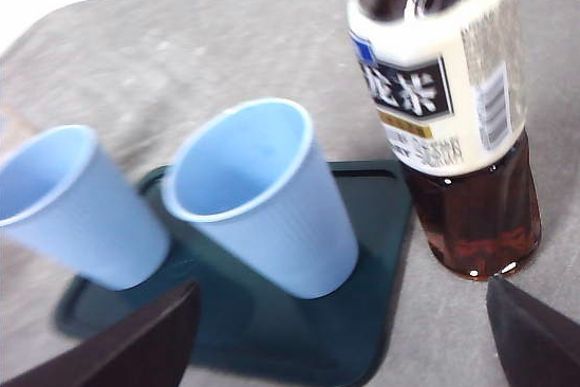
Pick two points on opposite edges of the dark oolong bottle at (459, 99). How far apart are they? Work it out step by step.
Actual span: about 5.2 cm
Edges: (377, 109), (522, 93)
Span in pixels = sqrt((522 - 377)^2 + (109 - 93)^2) = 146 px
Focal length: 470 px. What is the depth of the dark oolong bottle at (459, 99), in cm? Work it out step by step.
Distance from the camera = focal length * actual span / span in pixels = 470 * 5.2 / 146 = 16.7 cm
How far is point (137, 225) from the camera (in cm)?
33.7
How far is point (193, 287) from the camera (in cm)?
11.9
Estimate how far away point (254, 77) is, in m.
0.490
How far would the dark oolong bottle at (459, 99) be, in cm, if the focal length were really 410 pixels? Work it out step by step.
Distance from the camera = focal length * actual span / span in pixels = 410 * 5.2 / 146 = 14.6 cm
